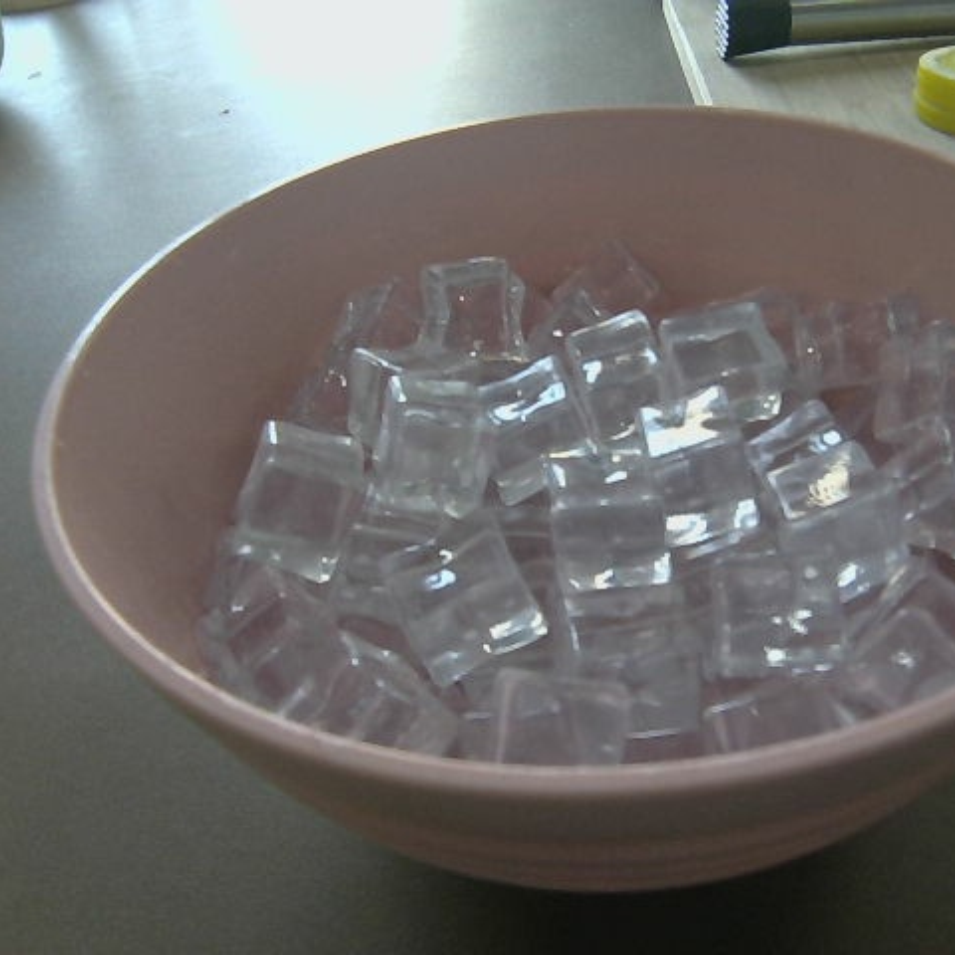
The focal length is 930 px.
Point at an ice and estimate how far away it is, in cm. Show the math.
Location: (301, 492)
Endpoints: (246, 479), (349, 515)
Apparent span = sqrt((349 - 246)^2 + (515 - 479)^2) = 109 px
Actual span: about 2.3 cm
Distance = focal length * actual span / apparent span = 930 * 2.3 / 109 = 19.6 cm
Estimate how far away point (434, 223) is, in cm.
24.6
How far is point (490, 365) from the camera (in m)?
0.230
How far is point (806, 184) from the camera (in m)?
0.240
